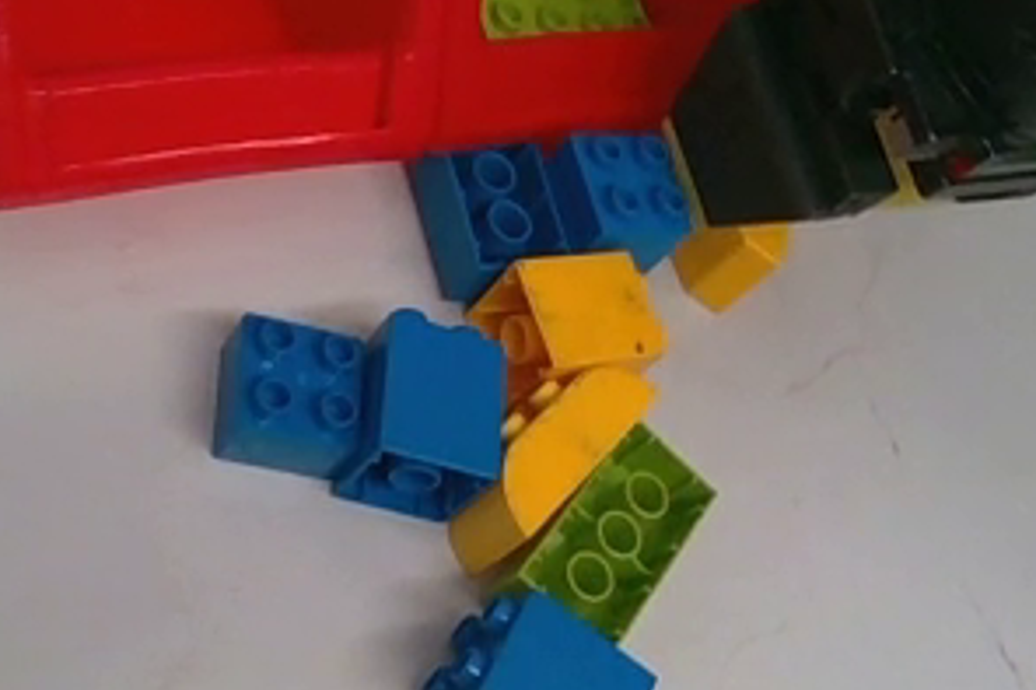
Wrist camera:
Q: If the photo were rotated 360 degrees, which side would the blue lego near <288, 411> end up on, right or left?
A: left
Q: Compared with the spot now at the image centre, does the blue lego near <288, 411> slip out of the picture later or earlier when the camera turns right?
A: earlier
